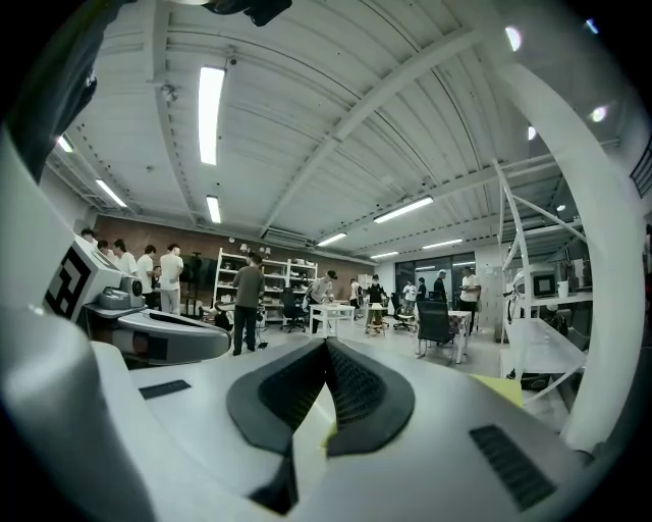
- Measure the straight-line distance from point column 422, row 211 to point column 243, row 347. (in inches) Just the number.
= 174
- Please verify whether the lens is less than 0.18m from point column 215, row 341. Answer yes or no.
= yes
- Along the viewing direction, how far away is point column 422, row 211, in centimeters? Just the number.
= 303
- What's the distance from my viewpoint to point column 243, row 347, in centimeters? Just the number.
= 221
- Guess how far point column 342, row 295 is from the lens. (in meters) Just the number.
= 5.56
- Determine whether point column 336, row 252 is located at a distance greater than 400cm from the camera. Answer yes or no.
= yes
